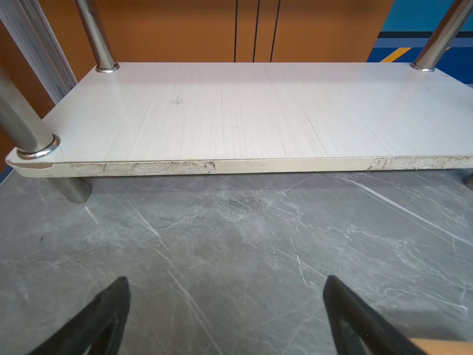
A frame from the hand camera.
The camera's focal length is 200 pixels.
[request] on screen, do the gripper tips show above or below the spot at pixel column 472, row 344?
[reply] Above
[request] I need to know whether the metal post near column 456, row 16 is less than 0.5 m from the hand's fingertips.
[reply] Yes
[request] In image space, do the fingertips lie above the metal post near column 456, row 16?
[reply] No
